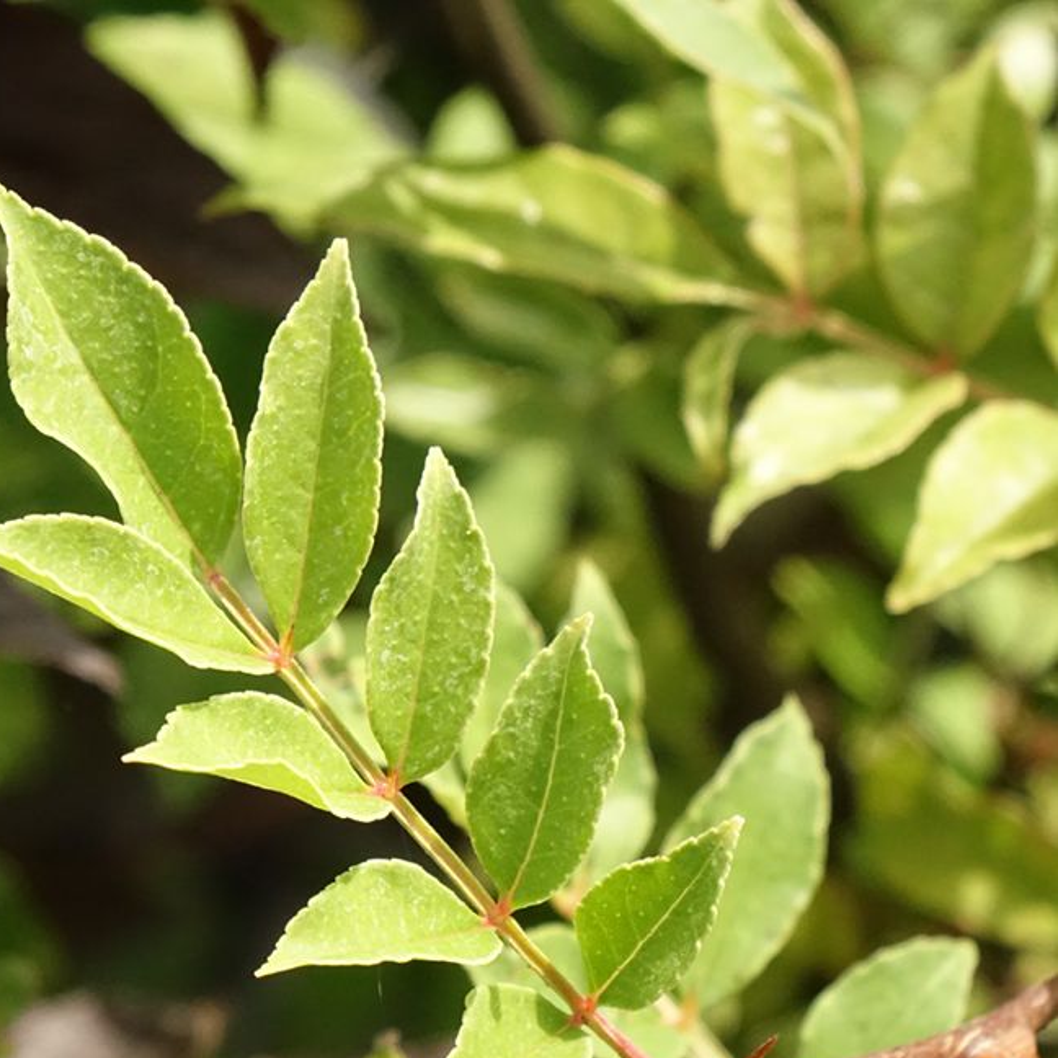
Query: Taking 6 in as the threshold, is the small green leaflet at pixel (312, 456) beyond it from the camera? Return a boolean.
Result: True
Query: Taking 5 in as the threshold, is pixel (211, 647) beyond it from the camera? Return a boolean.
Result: True
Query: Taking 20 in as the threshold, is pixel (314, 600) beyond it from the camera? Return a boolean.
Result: False
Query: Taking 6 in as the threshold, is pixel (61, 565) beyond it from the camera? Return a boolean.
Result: True
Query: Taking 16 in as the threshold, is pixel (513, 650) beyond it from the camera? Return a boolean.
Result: False
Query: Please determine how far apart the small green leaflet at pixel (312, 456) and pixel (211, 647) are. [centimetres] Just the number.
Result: 1.6
